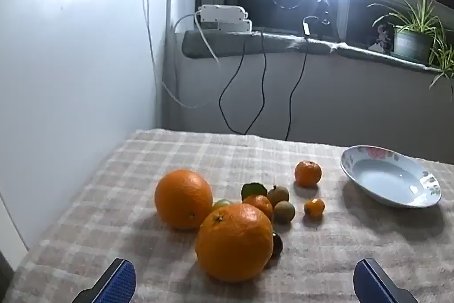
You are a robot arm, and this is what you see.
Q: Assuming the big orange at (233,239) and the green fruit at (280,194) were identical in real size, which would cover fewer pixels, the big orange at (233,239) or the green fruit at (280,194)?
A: The green fruit
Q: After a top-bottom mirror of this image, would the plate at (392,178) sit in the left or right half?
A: Right
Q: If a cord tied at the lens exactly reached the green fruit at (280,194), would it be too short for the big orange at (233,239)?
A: No
